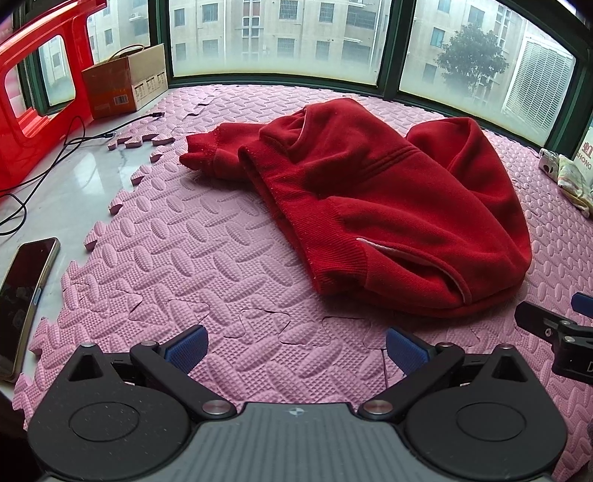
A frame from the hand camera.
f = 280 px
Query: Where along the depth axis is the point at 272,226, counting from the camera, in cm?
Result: 24.6cm
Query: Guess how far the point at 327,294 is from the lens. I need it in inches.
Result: 7.8in
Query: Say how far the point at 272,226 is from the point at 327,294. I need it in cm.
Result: 8.4cm
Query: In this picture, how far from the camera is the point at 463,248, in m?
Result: 0.185m
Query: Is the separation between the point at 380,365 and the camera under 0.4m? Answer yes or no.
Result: Yes
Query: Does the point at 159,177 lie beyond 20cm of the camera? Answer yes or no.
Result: Yes
